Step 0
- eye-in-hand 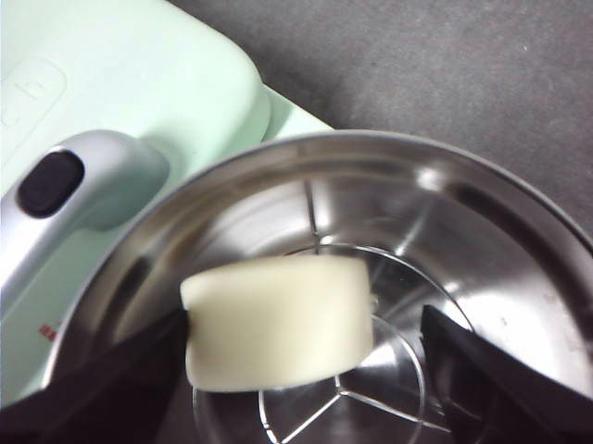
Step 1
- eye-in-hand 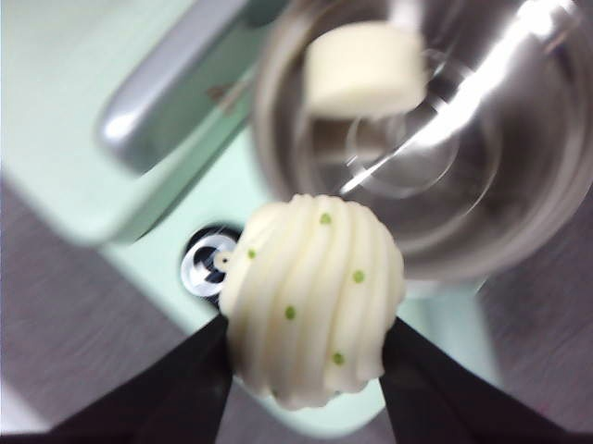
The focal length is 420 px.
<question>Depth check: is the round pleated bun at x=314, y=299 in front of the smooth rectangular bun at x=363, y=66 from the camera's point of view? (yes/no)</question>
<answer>yes</answer>
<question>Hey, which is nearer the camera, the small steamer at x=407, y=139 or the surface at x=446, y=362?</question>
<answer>surface at x=446, y=362</answer>
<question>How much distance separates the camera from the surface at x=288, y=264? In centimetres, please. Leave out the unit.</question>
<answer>10.8</answer>
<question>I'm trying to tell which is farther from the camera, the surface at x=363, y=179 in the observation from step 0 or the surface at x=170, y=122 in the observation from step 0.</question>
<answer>surface at x=170, y=122 in the observation from step 0</answer>
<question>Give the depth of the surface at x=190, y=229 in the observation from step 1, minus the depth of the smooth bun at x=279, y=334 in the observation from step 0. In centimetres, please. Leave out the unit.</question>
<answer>15.3</answer>
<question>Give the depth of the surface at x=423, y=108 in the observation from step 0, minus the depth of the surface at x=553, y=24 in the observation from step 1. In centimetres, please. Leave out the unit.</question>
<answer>8.6</answer>
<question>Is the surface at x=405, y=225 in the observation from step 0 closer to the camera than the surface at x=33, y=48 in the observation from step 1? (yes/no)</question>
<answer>yes</answer>
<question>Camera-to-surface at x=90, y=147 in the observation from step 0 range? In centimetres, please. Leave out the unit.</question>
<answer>13.2</answer>
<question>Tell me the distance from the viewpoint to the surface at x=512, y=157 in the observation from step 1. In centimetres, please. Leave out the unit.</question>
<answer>22.2</answer>
